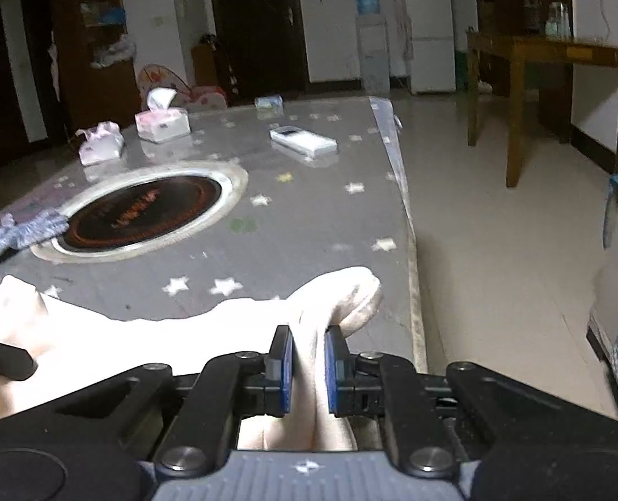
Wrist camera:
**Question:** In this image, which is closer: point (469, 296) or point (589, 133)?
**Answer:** Point (469, 296).

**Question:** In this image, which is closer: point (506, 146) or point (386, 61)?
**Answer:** Point (506, 146).

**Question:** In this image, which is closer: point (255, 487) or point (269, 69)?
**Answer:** Point (255, 487).

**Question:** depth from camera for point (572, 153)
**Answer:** About 2.37 meters.

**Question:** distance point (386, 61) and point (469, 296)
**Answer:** About 3.81 meters.

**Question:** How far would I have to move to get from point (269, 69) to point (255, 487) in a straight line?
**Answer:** About 5.04 meters.

